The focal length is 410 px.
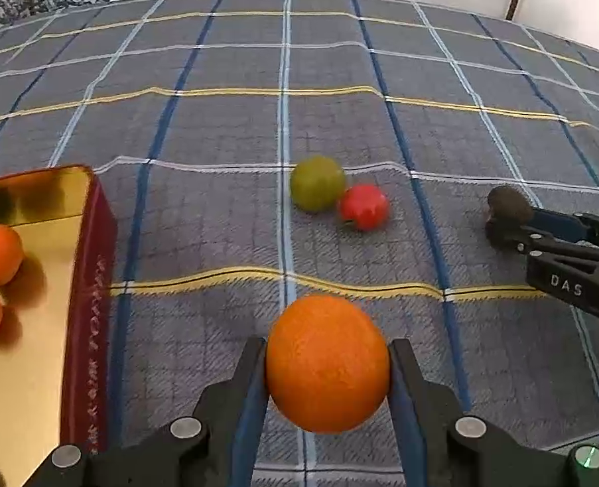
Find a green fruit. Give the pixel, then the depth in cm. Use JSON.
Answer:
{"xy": [317, 182], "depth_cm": 26.3}

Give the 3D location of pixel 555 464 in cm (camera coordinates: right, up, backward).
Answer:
(4.9, -4.3, -5.9)

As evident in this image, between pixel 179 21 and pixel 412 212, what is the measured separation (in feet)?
1.413

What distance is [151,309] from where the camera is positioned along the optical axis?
230mm

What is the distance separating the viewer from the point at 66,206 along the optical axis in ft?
0.842

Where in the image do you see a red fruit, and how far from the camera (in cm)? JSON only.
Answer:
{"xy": [363, 206], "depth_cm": 25.5}

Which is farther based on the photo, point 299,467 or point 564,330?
point 564,330

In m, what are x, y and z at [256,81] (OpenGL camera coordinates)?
(-0.045, 0.161, -0.384)

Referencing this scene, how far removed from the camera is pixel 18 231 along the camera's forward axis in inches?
10.16

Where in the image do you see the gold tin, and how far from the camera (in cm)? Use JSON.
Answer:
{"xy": [20, 340], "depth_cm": 20.9}

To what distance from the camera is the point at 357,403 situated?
98mm

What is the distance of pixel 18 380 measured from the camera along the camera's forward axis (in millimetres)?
194

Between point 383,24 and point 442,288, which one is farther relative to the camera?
point 383,24

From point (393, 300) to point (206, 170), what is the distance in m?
0.168

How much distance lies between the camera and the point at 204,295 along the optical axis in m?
0.232

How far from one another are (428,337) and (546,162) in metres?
0.237

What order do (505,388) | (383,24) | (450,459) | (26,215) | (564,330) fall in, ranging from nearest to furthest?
(450,459)
(505,388)
(564,330)
(26,215)
(383,24)

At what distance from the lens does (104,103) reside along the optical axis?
0.359 meters

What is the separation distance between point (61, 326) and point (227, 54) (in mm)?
339

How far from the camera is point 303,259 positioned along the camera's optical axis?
25.4cm
